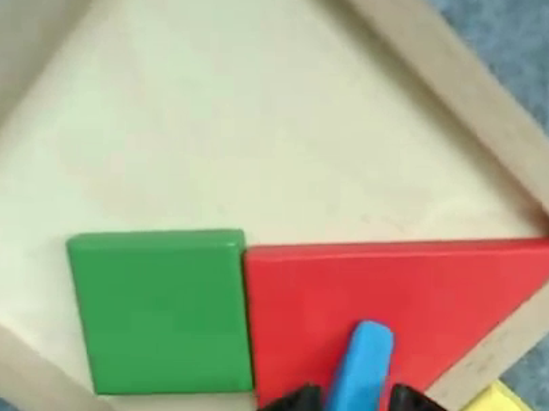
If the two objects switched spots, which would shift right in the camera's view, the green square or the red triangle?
The green square.

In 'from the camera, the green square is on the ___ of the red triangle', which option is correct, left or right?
Left.

